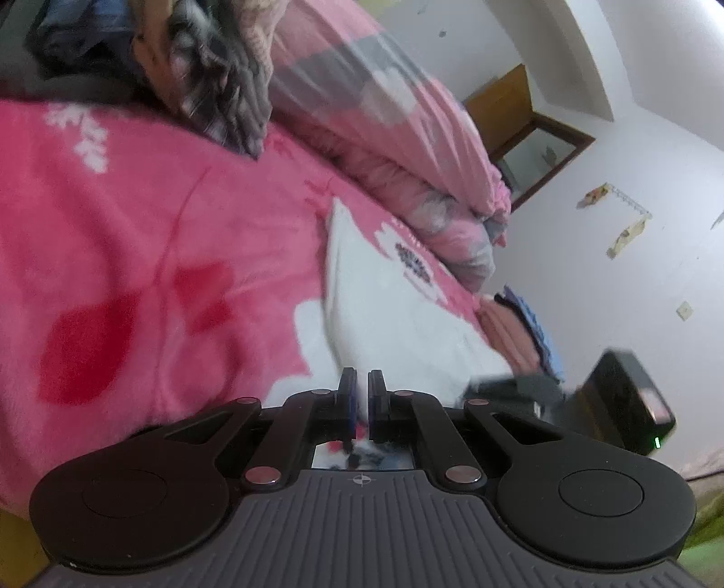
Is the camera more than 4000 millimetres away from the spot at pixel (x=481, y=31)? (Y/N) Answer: N
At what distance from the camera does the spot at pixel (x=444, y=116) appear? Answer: It's about 654 millimetres away.
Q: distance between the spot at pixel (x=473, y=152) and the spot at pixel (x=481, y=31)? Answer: The distance is about 2279 millimetres.
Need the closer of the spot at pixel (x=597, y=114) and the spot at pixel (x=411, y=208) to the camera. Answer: Should be the spot at pixel (x=411, y=208).
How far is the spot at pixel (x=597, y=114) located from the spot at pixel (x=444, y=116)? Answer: 2488 millimetres or so.
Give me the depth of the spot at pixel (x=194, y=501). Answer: 50 millimetres.
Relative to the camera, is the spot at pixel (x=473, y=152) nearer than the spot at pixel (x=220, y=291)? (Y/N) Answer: N
